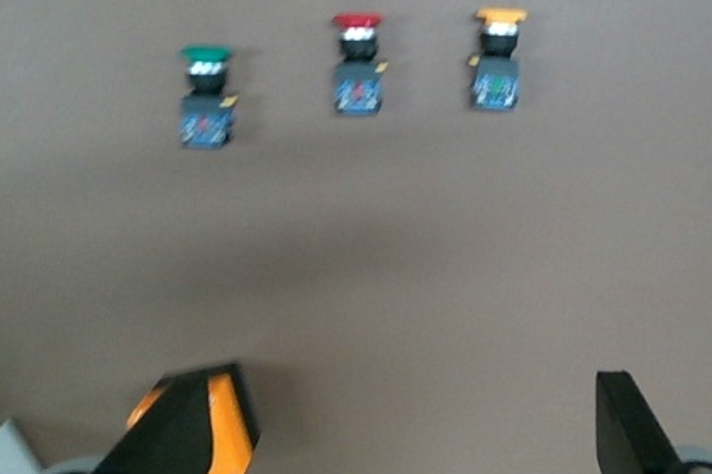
[request] Q: lateral offset of the orange box at 229,444 from the end effector's fingertips. Roughly is fine.
[reply] 16 cm left.
[request] How far does the TCP still need to travel forward to reach the level of the yellow button at 494,61? Roughly is fine.
[reply] 37 cm.
[request] The yellow button at 494,61 is the target. How far do I shift sideways and vertically to align? Roughly is fine.
[reply] 5 cm right, then 8 cm up.
[request] Looking at this wrist-camera photo, should the end effector go up or down to be pointed right at the orange box at 229,444?
[reply] Down.
